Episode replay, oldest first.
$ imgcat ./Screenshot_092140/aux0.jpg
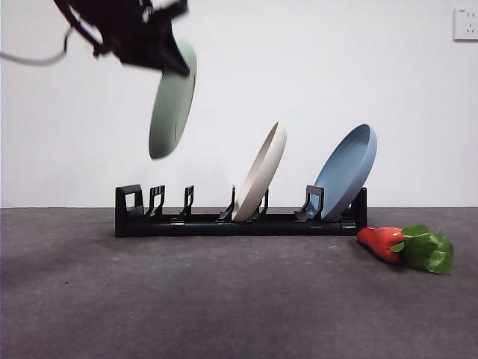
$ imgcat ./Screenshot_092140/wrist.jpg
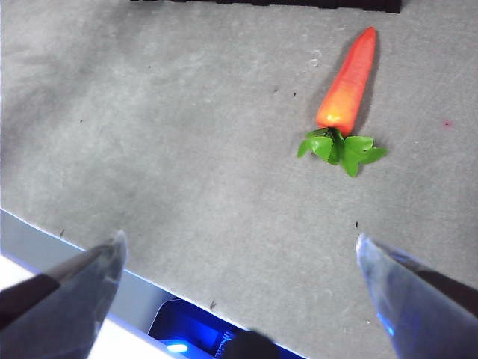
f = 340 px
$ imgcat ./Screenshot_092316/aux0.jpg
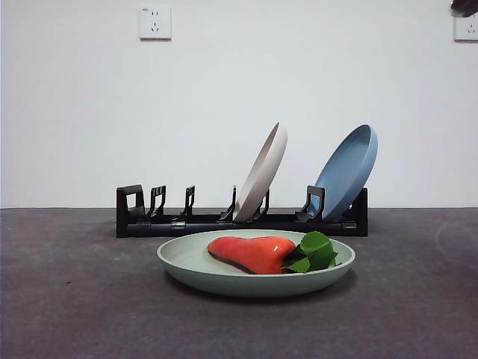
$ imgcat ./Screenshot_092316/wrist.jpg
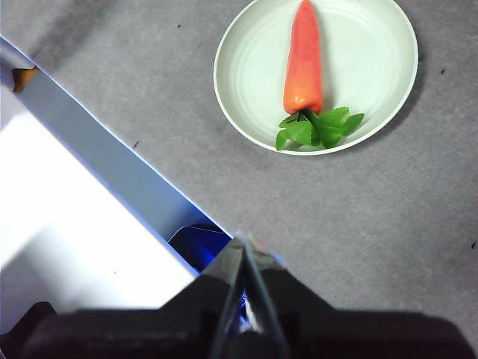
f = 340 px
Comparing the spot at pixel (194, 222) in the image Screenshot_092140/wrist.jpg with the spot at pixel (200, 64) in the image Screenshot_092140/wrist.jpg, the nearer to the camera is the spot at pixel (194, 222) in the image Screenshot_092140/wrist.jpg.
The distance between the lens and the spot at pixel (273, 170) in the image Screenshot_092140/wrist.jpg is 36.7 cm.
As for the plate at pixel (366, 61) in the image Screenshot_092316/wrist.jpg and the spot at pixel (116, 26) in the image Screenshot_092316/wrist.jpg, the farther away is the spot at pixel (116, 26) in the image Screenshot_092316/wrist.jpg.
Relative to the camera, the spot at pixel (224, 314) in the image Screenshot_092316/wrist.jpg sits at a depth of 8.4 cm.
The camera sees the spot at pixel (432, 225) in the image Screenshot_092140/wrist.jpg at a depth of 30.5 cm.
